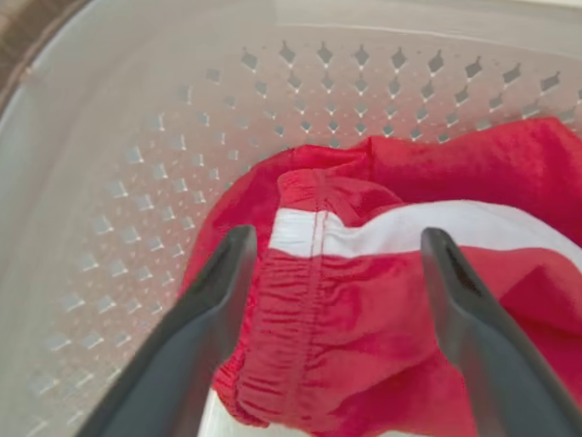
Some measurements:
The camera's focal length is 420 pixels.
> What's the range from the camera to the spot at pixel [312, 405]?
That's 130 mm.
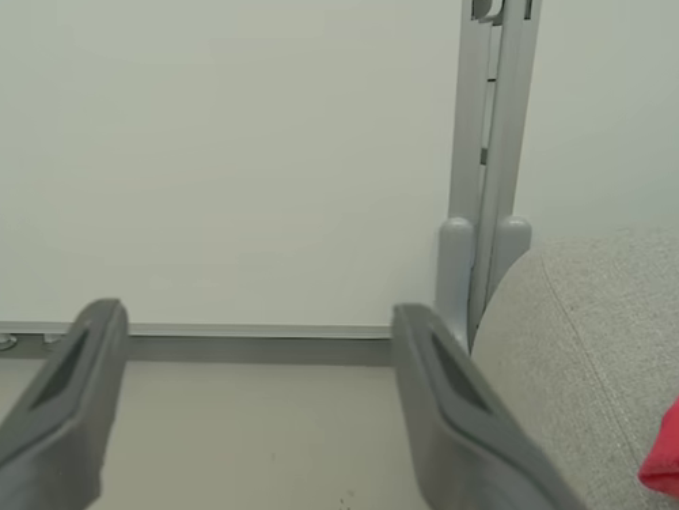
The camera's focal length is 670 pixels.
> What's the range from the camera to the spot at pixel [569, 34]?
That's 756 mm.
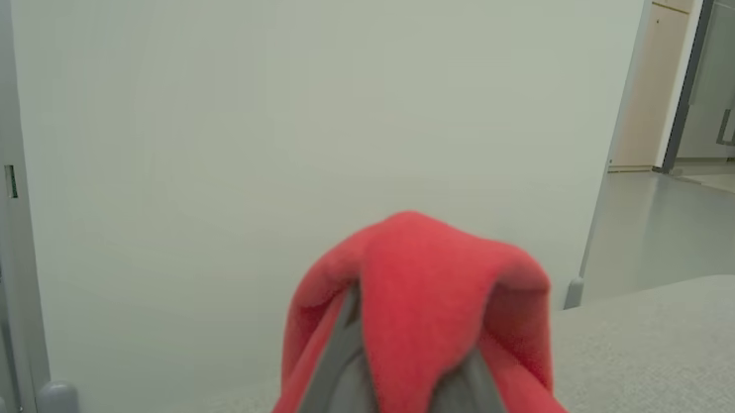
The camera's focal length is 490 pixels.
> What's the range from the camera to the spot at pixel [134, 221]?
That's 582 mm.
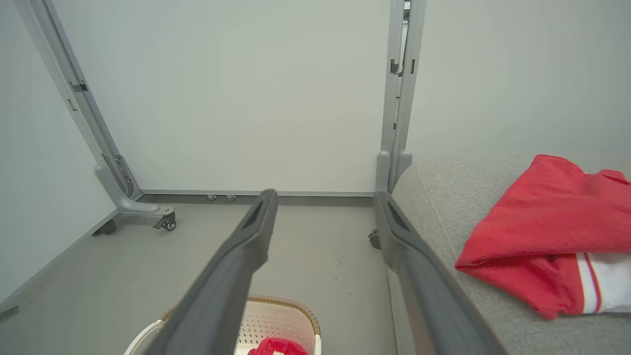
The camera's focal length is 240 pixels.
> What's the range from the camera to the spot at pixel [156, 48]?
That's 687 mm.
